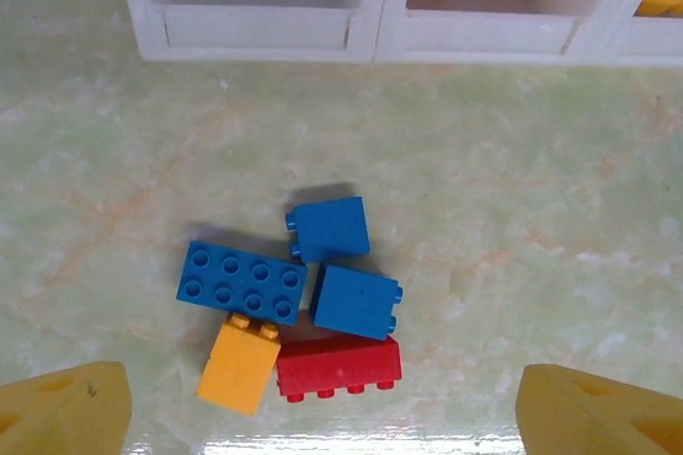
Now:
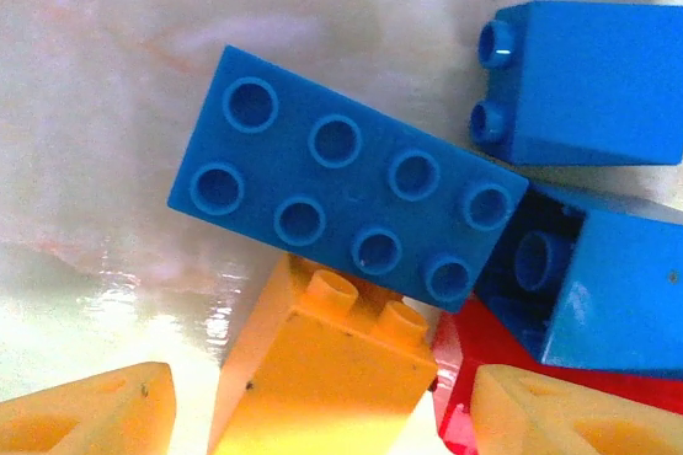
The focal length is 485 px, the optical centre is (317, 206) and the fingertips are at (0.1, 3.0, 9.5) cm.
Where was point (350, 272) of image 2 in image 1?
[246, 313]
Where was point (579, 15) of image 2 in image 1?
[312, 208]
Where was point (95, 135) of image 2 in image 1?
[147, 281]
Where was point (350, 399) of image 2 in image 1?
[246, 362]
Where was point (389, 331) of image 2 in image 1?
[261, 333]
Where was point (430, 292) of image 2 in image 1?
[277, 316]
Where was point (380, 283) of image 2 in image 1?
[258, 315]
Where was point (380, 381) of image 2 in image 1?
[258, 353]
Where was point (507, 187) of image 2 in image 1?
[298, 271]
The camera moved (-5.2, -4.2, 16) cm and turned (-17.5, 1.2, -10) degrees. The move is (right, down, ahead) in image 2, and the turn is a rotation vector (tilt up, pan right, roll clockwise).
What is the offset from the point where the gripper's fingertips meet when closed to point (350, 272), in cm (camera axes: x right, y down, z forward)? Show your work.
In image 1: (246, 313)
Lens distortion: small
Corrected for the turn = (246, 313) rotated by (17.5, -1.2, 10) degrees = (232, 149)
Parallax in y = 149 - 272 = -123 px
Pixels from centre = 149 - 206 = -57 px
Depth = (focal length × move down - pixels from centre × move ahead) / parallax = (485 × (-4.2) - (-57) × 16) / (-123) = (-2037 - (-912)) / (-123) = -1125 / (-123) = 9.1 cm
Right of the camera = (x - centre x) × depth / focal length = (350 - 317) × 9.1 / 485 = 0.6 cm
Down from the camera = (y - centre y) × depth / focal length = (272 - 206) × 9.1 / 485 = 1.2 cm
Offset = (right, down, depth) - fingertips = (0.6, 1.2, 9.1) - (0.1, 3.0, 9.5) = (0.5, -1.8, -0.4) cm
Would closing now pinch that exact spot? maybe
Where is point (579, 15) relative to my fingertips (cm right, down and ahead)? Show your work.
In image 1: (312, 208)
Lens distortion: small
Corrected for the turn = (312, 208) rotated by (17.5, -1.2, 10) degrees = (314, 54)
Parallax in x = 314 - 579 = -265 px
Pixels from centre = 314 - 317 = -3 px
Depth = (focal length × move right - pixels from centre × move ahead) / parallax = (485 × (-5.2) - (-3) × 16) / (-265) = (-2522 - (-48)) / (-265) = -2474 / (-265) = 9.3 cm
Right of the camera = (x - centre x) × depth / focal length = (579 - 317) × 9.3 / 485 = 5.0 cm
Down from the camera = (y - centre y) × depth / focal length = (15 - 206) × 9.3 / 485 = -3.7 cm
Offset = (right, down, depth) - fingertips = (5.0, -3.7, 9.3) - (0.1, 3.0, 9.5) = (4.9, -6.7, -0.2) cm
Would closing now pinch that exact spot? no
